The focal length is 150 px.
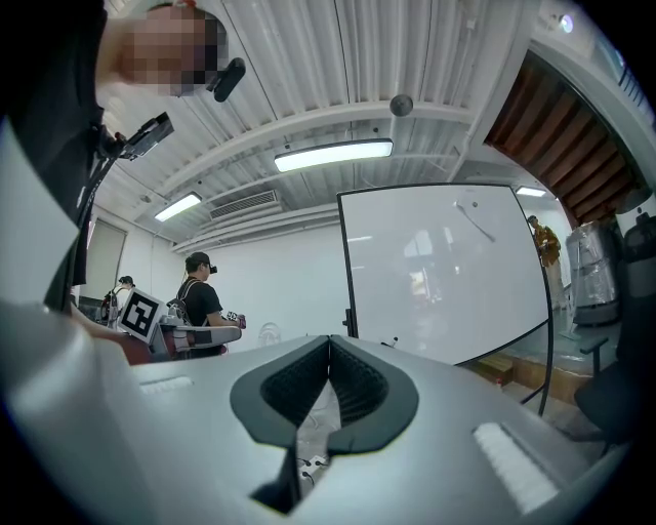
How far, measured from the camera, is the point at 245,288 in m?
2.554

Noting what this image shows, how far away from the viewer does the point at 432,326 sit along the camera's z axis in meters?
0.550

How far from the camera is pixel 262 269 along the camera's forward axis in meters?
2.588

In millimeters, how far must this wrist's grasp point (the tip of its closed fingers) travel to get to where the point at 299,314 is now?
2351

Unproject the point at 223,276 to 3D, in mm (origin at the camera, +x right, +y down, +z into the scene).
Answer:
(-2093, 317, 2709)

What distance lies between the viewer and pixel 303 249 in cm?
255.1

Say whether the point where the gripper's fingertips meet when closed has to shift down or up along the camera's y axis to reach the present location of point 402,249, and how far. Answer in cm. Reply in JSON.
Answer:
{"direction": "up", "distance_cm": 10.0}

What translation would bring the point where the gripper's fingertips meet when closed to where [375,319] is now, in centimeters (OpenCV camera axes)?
(19.4, 18.8, 48.9)

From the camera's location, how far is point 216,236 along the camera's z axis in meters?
2.576

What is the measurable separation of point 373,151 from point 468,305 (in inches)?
58.25

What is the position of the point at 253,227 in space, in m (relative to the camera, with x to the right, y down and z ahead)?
(-1.291, -0.564, 2.442)

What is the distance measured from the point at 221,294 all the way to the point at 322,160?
287.8 cm

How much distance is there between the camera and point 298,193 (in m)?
2.281

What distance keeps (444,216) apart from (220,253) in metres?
3.614

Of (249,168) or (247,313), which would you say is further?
(247,313)

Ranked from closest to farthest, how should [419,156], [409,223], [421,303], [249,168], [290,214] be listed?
[421,303] → [409,223] → [419,156] → [249,168] → [290,214]

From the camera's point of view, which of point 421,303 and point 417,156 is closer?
point 421,303

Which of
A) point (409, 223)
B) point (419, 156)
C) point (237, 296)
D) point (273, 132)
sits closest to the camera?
point (409, 223)

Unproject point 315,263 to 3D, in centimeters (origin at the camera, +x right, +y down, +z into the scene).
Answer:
(-23.5, 4.3, 245.8)

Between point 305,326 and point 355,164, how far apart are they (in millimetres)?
2378

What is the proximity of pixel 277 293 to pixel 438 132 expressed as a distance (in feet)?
10.290

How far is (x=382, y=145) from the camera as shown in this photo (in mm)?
1224

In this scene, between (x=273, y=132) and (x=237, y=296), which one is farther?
(x=237, y=296)

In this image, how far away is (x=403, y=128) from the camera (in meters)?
1.280

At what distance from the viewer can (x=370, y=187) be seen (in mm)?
2239

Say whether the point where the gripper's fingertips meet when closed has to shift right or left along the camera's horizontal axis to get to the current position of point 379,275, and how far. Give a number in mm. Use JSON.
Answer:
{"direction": "right", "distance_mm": 219}

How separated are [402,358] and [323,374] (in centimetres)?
5.9
